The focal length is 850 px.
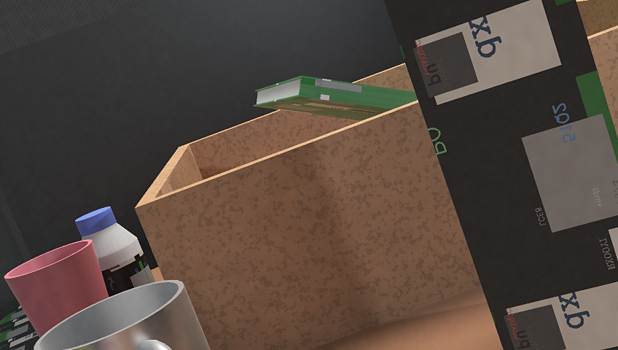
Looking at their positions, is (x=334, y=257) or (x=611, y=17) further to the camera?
(x=611, y=17)

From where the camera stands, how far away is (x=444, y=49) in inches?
10.69

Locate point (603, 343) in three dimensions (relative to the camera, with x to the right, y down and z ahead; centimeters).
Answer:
(9.9, 5.6, 28.4)

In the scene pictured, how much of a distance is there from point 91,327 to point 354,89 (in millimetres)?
216

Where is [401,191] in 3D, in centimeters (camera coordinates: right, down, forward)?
(5.5, 1.0, 50.8)

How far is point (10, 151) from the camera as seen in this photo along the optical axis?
3.433 ft

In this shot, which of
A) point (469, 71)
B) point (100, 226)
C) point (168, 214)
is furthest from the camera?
point (100, 226)

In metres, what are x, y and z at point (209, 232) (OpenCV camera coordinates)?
(-0.059, 0.035, 0.505)

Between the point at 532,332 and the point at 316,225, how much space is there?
232mm

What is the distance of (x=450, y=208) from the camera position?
51.2 cm

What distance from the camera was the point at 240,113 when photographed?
3.687 ft

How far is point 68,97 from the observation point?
1061 millimetres

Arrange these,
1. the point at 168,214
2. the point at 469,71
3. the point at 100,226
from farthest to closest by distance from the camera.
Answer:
the point at 100,226
the point at 168,214
the point at 469,71

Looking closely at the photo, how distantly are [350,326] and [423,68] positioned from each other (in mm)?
276

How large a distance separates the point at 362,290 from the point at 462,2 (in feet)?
0.917

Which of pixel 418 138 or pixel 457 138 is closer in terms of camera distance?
pixel 457 138

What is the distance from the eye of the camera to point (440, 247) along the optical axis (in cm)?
51.5

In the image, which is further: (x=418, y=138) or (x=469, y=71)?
(x=418, y=138)

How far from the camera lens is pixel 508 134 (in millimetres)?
274

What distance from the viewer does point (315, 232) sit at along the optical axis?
509 millimetres

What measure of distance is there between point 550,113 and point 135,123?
0.872 m

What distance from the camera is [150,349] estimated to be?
0.402 metres

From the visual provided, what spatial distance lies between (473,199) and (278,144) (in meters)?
0.516
